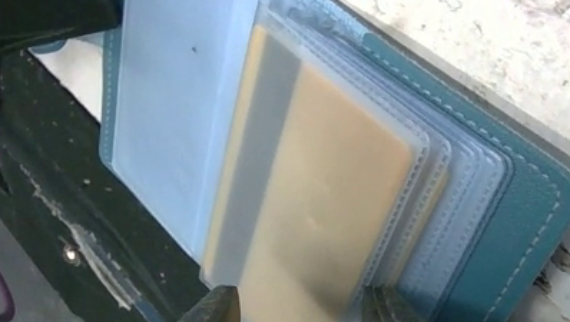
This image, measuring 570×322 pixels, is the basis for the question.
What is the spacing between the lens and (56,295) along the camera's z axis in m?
0.341

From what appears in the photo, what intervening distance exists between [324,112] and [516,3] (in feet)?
0.161

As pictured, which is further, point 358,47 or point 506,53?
point 358,47

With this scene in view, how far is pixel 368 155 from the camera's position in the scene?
5.44 inches

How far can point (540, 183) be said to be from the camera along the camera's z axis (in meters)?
0.114

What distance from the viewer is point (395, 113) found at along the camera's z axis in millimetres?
132

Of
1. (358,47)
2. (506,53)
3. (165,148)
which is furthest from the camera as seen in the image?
(165,148)

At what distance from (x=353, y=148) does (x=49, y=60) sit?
178 mm

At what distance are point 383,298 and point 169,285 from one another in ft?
0.451

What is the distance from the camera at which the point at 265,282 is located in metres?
0.178

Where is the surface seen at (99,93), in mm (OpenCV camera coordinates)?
(-71, -25, 247)

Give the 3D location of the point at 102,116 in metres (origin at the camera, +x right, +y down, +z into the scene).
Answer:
(-0.064, -0.015, 0.228)

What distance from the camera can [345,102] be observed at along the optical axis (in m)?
0.140

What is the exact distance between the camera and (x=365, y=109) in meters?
0.136

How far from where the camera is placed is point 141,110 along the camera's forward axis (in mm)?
209

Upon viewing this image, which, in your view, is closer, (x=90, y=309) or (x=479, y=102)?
(x=479, y=102)

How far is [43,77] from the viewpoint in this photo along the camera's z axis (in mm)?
283

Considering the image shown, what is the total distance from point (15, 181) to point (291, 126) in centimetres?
23.2

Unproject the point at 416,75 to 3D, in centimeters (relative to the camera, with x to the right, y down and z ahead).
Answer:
(2.8, -1.8, 13.2)

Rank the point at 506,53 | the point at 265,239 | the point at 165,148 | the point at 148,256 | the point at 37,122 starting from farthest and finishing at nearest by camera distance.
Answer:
the point at 37,122
the point at 148,256
the point at 165,148
the point at 265,239
the point at 506,53

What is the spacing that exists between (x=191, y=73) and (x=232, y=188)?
3.5 cm

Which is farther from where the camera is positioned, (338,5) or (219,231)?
(219,231)

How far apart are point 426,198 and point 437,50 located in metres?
0.031
